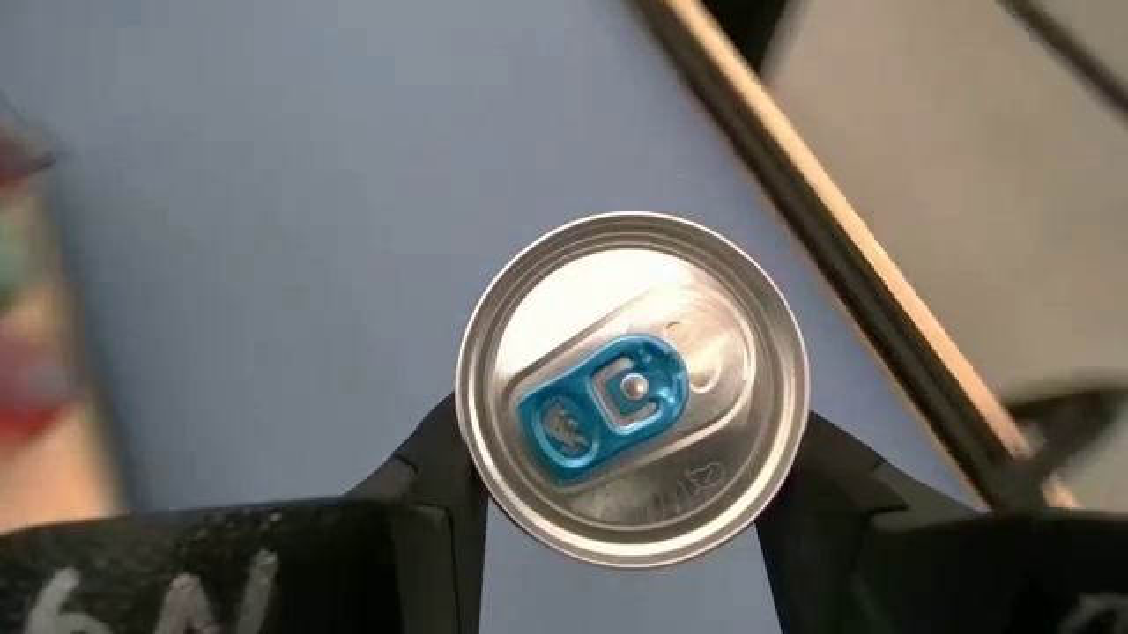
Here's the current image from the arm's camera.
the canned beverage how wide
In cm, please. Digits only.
5.3

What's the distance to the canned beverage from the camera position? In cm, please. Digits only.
8.6

